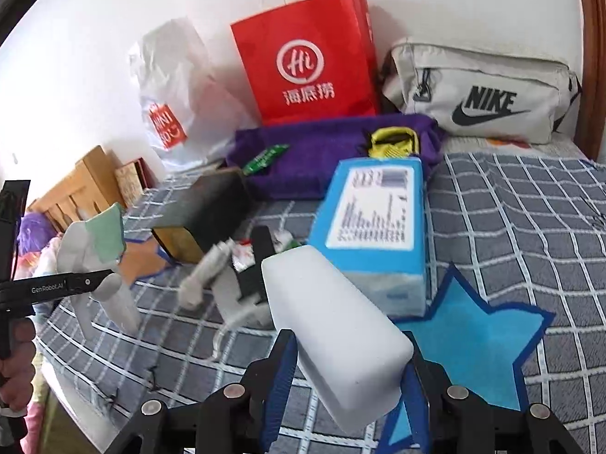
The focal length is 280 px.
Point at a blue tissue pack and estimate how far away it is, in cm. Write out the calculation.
Location: (377, 224)
Edge pixels: (307, 241), (427, 235)
Apparent size = √((427 − 307)² + (241 − 235)²) = 120 px
Physical size ≈ 9.2 cm
Distance = focal length × physical size / apparent size = 280 × 9.2 / 120 = 21.5 cm
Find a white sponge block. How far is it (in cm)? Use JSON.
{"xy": [336, 330], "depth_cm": 10.6}
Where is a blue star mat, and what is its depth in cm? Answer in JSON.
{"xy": [479, 344], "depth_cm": 18.8}
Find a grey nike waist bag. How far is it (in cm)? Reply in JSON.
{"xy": [479, 95], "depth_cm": 36.5}
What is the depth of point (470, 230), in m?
0.272
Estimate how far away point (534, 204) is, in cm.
28.7
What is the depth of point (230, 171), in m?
0.332
